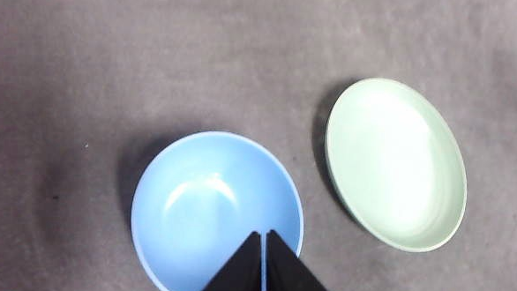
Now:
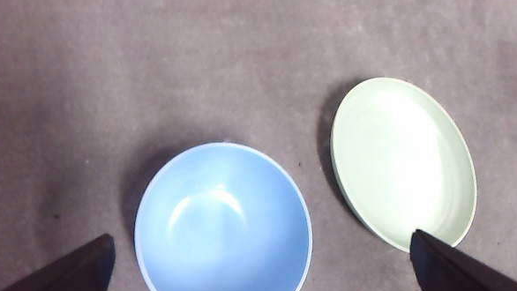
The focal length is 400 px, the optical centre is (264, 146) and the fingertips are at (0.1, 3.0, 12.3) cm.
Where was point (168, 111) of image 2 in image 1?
[168, 101]
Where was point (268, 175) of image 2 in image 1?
[263, 166]
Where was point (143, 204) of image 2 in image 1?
[140, 186]
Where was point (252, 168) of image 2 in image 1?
[248, 158]
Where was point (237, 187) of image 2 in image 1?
[232, 176]
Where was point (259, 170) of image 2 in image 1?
[255, 161]
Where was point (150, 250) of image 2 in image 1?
[145, 231]
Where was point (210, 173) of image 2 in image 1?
[206, 161]
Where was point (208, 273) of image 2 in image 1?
[201, 258]
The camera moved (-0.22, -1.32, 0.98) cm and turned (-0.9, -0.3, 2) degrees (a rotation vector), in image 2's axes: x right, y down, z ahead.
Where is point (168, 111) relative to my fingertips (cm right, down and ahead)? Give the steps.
Same point in image 1: (168, 101)
Lens distortion: small
With the camera's turn undone = (168, 101) rotated by (0.9, 0.3, -2) degrees = (168, 98)
Disparity in y = 98 − 111 = -13 px
Pixels from centre = 98 − 146 = -48 px
Depth = (focal length × move down − pixels from centre × move ahead) / disparity = (400 × (-1.32) − (-48) × 0.98) / (-13) = (-528 − (-47.04)) / (-13) = -480.96 / (-13) = 37.0 cm
Right of the camera = (x − centre x) × depth / focal length = (168 − 264) × 37.0 / 400 = -8.9 cm
Down from the camera = (y − centre y) × depth / focal length = (111 − 146) × 37.0 / 400 = -3.2 cm
Offset = (right, down, depth) − fingertips = (-8.9, -3.2, 37.0) − (0.1, 3.0, 12.3) = (-9.0, -6.2, 24.7) cm
Would closing now pinch that exact spot? no
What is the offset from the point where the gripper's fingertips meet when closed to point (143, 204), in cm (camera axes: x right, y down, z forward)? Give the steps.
Same point in image 1: (140, 186)
Lens distortion: small
With the camera's turn undone = (140, 186) rotated by (0.9, 0.3, -2) degrees = (144, 184)
Disparity in y = 184 − 204 = -20 px
Pixels from centre = 184 − 146 = 38 px
Depth = (focal length × move down − pixels from centre × move ahead) / disparity = (400 × (-1.32) − 38 × 0.98) / (-20) = (-528 − 37.24) / (-20) = -565.24 / (-20) = 28.3 cm
Right of the camera = (x − centre x) × depth / focal length = (143 − 264) × 28.3 / 400 = -8.6 cm
Down from the camera = (y − centre y) × depth / focal length = (204 − 146) × 28.3 / 400 = 4.1 cm
Offset = (right, down, depth) − fingertips = (-8.6, 4.1, 28.3) − (0.1, 3.0, 12.3) = (-8.7, 1.1, 16.0) cm
Would closing now pinch that exact spot? no
